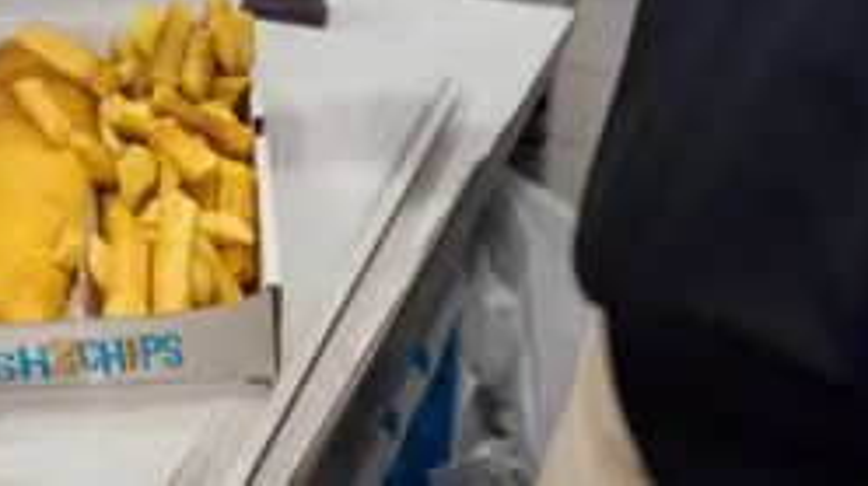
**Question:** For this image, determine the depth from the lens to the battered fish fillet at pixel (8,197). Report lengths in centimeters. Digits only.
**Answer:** 147.2

